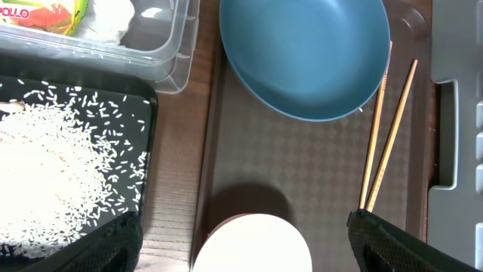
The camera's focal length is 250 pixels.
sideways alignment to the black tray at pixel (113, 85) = left 13.2 cm
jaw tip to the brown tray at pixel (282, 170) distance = 20.6 cm
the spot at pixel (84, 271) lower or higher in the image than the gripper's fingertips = lower
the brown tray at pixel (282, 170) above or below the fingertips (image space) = above
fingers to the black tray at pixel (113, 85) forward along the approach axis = 17.5 cm
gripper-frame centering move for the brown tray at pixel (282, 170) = right 4.7 cm; down 9.4 cm
